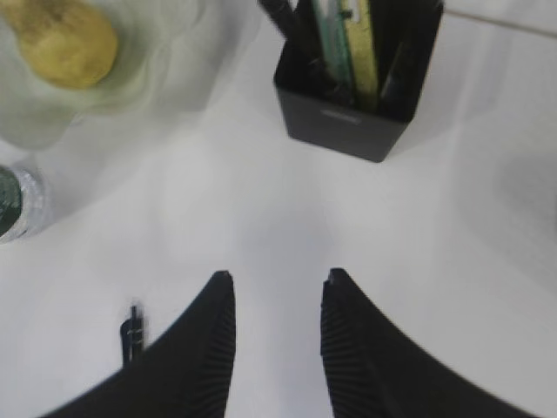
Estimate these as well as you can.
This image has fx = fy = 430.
**What's the camera depth reading for the spot at pixel (70, 61) in inches?**
11.6in

**does the spot at pixel (541, 351) exceed 7.2in in distance from the camera**
yes

**How far back from the lens is the spot at pixel (415, 124) in inches?**
12.4in

**If you stretched a string from the spot at pixel (356, 196) straight to the spot at pixel (541, 351), how long would it be in inches?**
6.2in

